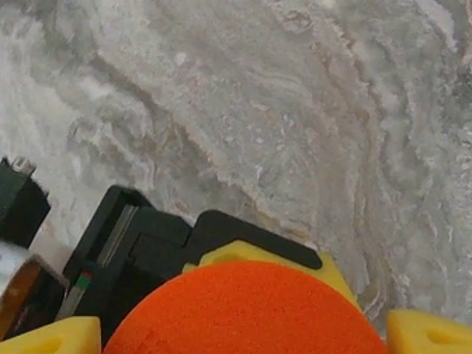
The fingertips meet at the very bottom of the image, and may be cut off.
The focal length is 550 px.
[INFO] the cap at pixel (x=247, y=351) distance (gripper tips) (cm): 1.3
